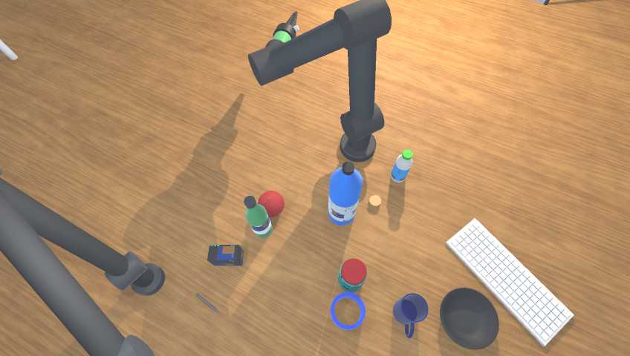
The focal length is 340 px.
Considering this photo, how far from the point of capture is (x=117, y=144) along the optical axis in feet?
4.07

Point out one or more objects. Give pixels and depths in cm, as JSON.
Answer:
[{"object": "bottle", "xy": [258, 218], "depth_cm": 93.5}, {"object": "mug", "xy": [411, 311], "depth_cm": 96.3}, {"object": "jar", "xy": [352, 275], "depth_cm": 89.2}, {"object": "keyboard", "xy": [510, 282], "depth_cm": 98.2}]

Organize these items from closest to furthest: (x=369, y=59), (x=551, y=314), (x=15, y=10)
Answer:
(x=369, y=59) < (x=551, y=314) < (x=15, y=10)

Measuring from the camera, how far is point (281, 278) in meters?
1.01

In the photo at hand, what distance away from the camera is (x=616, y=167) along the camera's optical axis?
1.16 metres

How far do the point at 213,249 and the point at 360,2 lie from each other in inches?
29.76

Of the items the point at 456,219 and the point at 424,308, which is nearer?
the point at 424,308

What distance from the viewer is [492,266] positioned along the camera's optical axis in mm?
1003

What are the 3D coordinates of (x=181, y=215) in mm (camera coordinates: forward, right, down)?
(1110, -436, 123)

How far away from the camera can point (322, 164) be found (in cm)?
118.8

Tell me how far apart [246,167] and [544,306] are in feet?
3.27

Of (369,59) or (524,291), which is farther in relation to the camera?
(524,291)

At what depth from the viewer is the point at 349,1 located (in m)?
1.58

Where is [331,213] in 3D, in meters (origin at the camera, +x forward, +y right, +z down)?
(1.033, 0.051, 0.107)

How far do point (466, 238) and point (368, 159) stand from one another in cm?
40.1

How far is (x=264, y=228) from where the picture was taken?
100.1 cm

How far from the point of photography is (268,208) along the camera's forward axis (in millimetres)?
1041

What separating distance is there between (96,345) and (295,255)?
0.57 meters
